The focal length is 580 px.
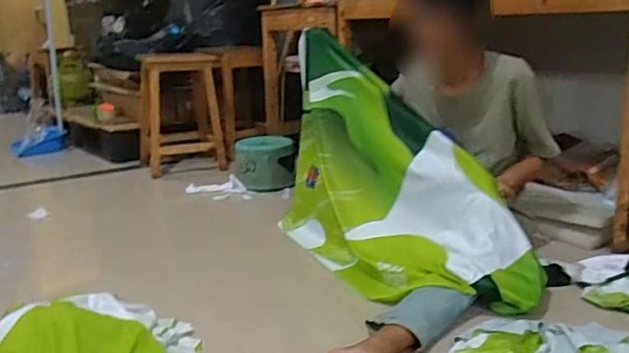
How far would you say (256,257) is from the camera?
84.79 inches

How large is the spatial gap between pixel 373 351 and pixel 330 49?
95.9 cm

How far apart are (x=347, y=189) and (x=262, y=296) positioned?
0.807 metres

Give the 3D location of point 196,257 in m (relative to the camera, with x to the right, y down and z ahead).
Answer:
(-0.468, 0.320, 2.306)

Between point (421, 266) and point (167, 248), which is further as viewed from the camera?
point (167, 248)

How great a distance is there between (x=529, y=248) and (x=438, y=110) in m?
0.519

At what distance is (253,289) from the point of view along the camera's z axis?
2.200 m

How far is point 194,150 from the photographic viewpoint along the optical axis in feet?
8.158

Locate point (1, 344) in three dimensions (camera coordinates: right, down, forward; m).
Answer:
(-0.498, 0.267, 0.926)

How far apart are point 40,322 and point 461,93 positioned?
110.4cm

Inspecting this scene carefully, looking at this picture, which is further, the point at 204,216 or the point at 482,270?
the point at 204,216

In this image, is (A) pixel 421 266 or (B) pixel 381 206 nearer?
(A) pixel 421 266

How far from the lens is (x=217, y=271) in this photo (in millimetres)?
2253

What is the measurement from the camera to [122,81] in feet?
8.825

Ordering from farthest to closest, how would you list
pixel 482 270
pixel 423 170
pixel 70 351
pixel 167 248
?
pixel 167 248 > pixel 423 170 > pixel 482 270 > pixel 70 351

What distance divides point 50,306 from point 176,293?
1.473 m

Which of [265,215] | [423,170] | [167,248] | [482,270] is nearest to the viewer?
[482,270]

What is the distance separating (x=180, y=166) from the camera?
2.482 meters

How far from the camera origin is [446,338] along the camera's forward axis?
115.7cm

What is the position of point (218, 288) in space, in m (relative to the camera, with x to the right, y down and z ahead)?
(-0.372, 0.434, 2.257)

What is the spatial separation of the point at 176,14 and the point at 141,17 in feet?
0.558

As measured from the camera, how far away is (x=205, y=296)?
90.93 inches

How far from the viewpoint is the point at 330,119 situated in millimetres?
1642
